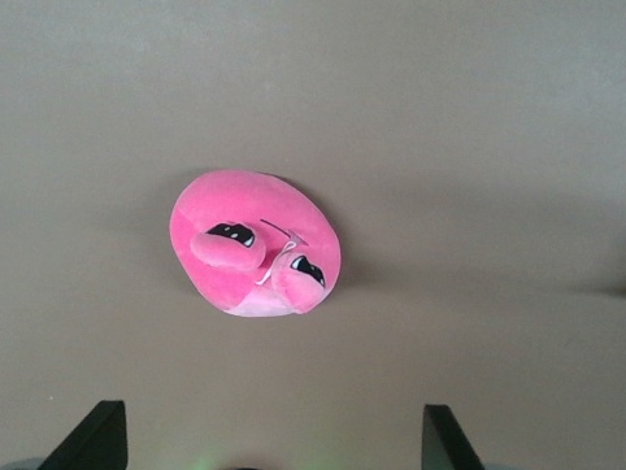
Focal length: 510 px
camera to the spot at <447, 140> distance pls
The depth is 560 mm.
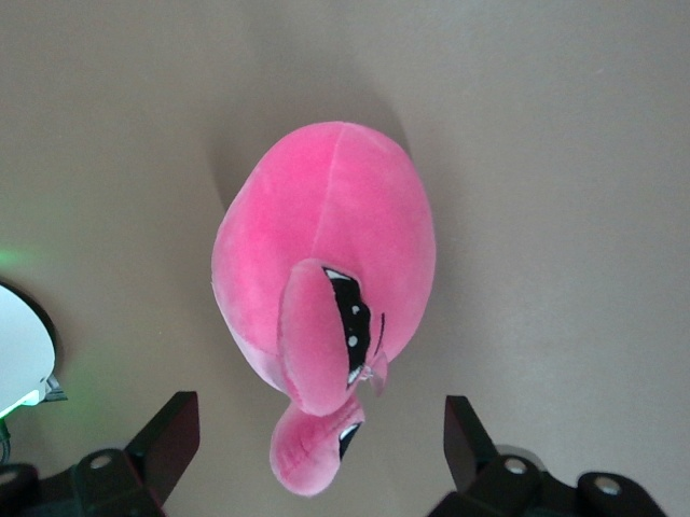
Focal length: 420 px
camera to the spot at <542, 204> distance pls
The depth is 290 mm.
